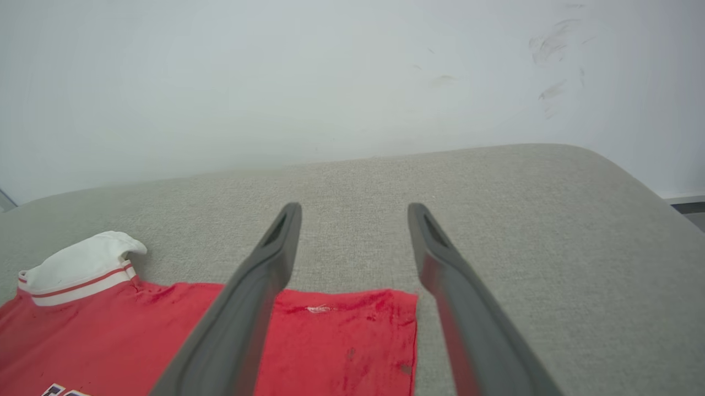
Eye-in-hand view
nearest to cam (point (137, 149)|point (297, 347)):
point (297, 347)
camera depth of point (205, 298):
233 millimeters
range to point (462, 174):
361 millimeters
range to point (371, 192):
349 millimeters
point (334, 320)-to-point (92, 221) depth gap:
181 millimeters
